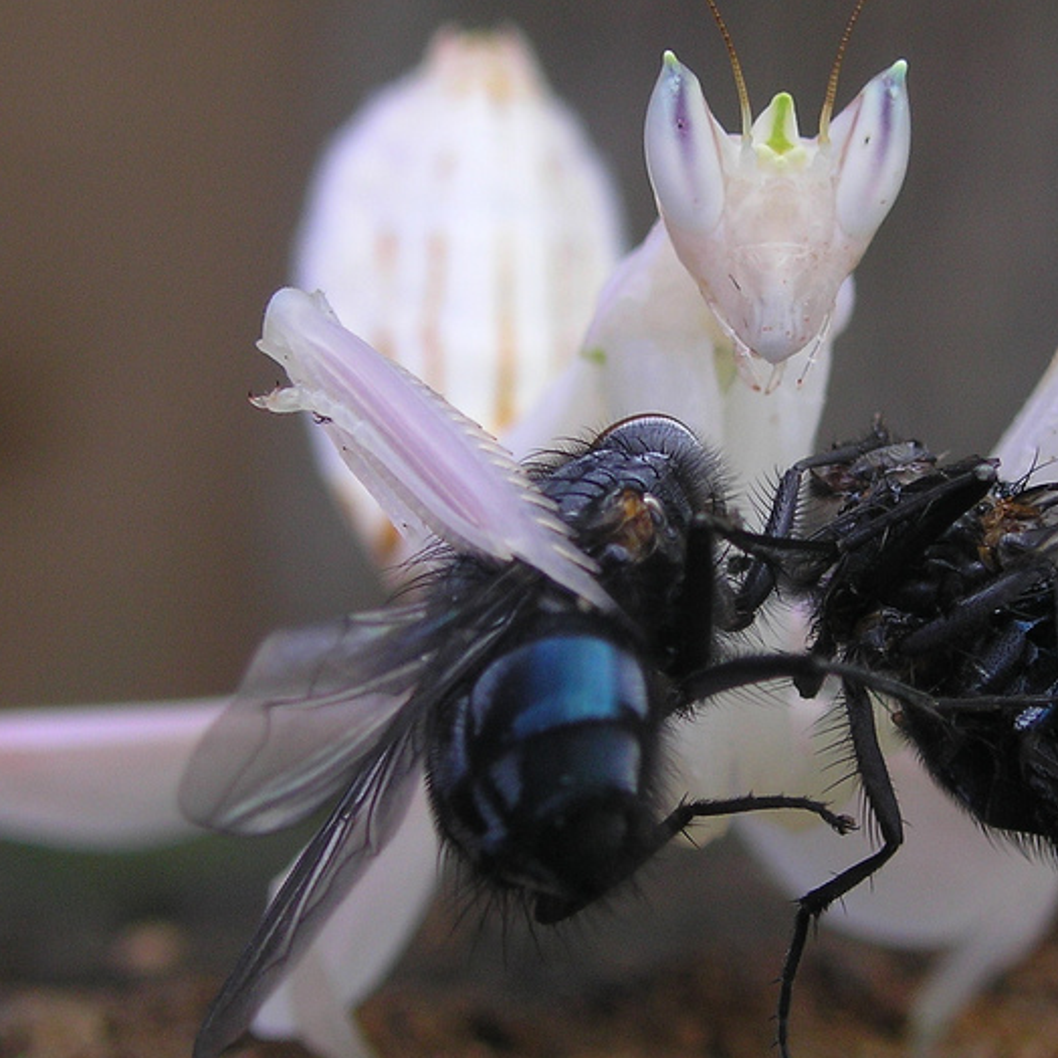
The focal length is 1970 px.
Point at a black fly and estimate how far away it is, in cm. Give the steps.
Position in the image: (497, 707)
Edges: (194, 1054), (715, 558)
Apparent span = sqrt((715 - 194)^2 + (1054 - 558)^2) = 719 px
Real span ≈ 1.5 cm
Distance from the camera = focal length * real span / apparent span = 1970 * 1.5 / 719 = 4.1 cm
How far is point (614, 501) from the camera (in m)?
0.044
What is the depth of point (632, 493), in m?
0.044
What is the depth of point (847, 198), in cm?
4.8
